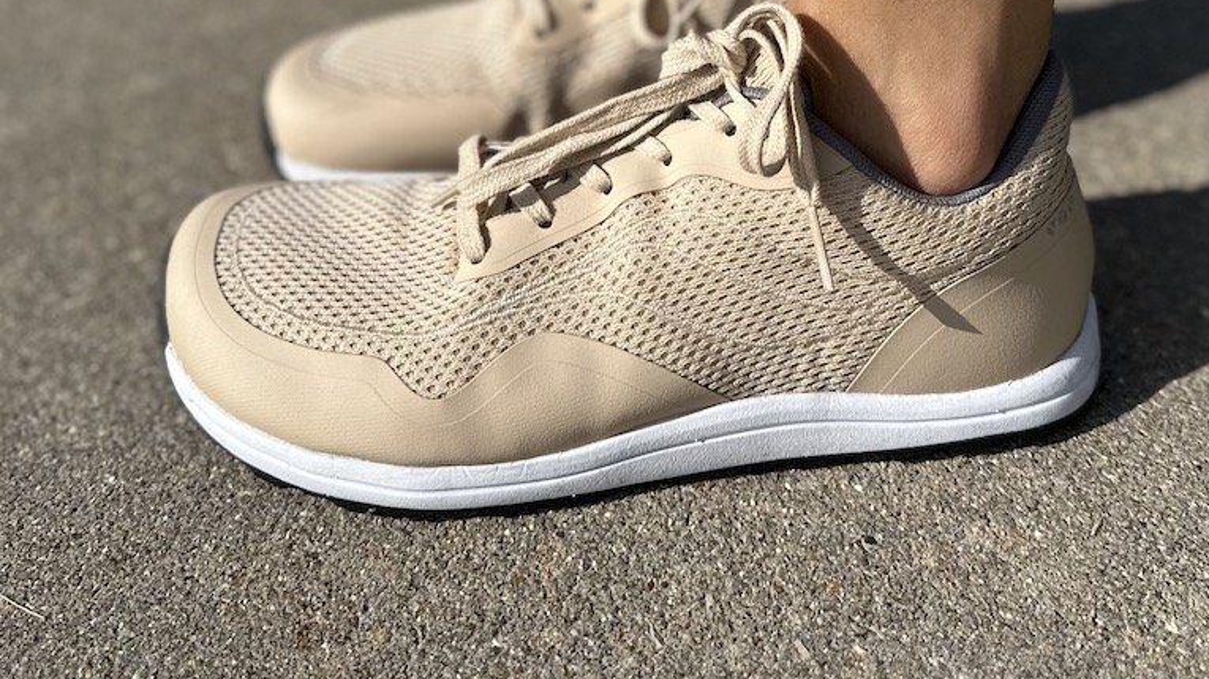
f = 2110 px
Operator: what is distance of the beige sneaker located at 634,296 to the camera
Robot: 0.599 meters
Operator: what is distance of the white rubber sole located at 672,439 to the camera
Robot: 0.610 meters
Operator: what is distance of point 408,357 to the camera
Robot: 0.601 meters
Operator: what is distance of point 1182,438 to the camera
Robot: 0.625 meters
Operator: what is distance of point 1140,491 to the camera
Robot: 0.608 meters
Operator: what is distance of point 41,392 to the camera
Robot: 0.674 meters
